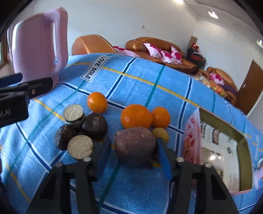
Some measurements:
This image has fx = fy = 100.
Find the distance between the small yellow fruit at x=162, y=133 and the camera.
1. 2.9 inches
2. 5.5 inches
2
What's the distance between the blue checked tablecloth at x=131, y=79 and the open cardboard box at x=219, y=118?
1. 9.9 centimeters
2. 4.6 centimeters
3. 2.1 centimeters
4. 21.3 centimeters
4
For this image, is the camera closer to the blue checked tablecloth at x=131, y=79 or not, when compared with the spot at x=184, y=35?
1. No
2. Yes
2
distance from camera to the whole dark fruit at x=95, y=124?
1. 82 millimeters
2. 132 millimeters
2
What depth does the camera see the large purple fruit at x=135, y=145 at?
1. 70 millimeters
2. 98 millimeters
2
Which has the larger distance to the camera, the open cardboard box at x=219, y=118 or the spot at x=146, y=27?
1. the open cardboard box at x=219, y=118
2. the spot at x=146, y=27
2
